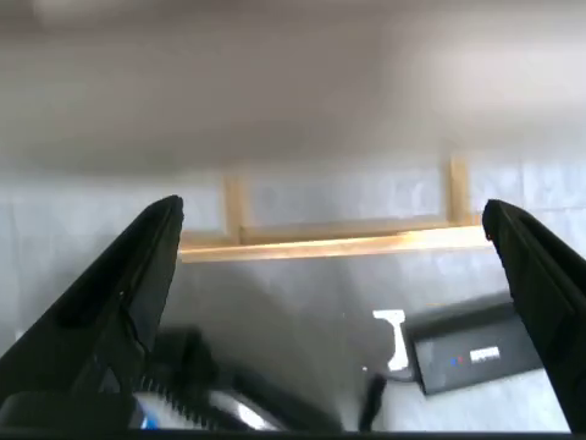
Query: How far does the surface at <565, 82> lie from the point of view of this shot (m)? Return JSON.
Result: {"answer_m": 0.233}
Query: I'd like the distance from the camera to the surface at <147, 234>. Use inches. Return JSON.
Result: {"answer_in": 3.8}
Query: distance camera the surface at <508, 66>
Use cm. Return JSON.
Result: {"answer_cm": 23.7}
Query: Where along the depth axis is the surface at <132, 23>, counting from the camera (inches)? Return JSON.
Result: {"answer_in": 9.6}
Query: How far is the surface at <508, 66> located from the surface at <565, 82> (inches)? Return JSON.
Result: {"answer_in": 1.4}
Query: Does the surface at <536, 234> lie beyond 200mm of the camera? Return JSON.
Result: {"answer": false}
